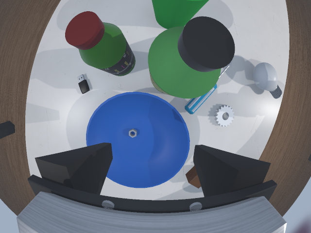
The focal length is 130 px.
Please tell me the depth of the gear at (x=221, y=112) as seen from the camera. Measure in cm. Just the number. 21.4
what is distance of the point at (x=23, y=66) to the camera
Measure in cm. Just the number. 77.8
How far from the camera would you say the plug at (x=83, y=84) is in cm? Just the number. 19.8
